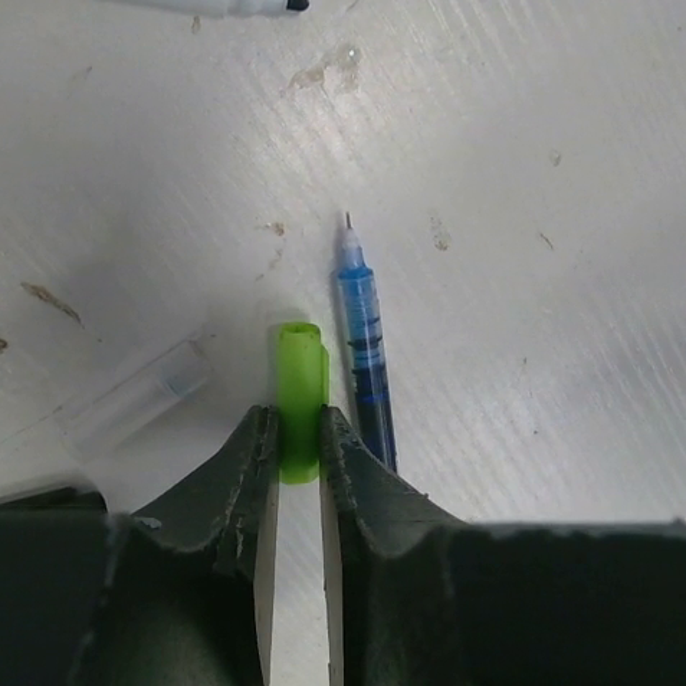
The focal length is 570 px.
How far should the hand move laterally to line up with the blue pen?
right 0.5 in
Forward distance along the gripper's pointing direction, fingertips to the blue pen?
0.8 in
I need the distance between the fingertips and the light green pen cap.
0.6 in
